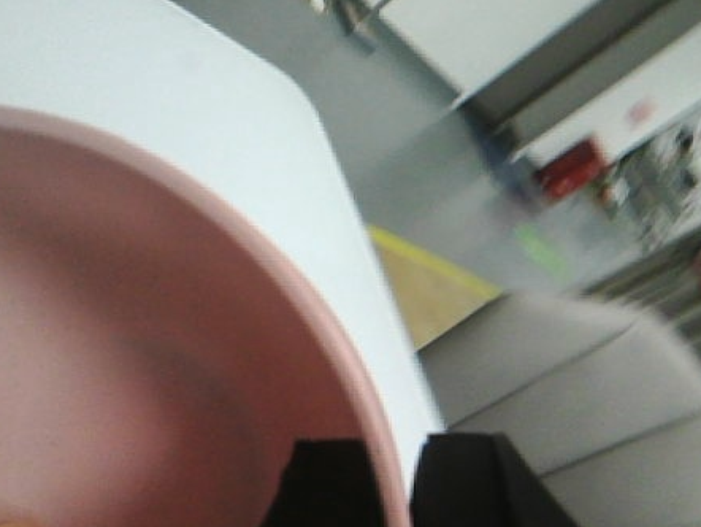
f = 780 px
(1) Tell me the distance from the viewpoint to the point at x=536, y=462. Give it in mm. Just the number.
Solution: 1081
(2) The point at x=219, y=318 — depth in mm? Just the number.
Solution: 155
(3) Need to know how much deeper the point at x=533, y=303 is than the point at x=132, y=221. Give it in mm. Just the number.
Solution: 894
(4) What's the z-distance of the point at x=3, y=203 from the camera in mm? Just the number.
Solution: 138
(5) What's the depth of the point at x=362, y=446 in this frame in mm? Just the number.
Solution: 107
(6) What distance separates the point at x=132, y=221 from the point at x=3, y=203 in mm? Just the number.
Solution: 21
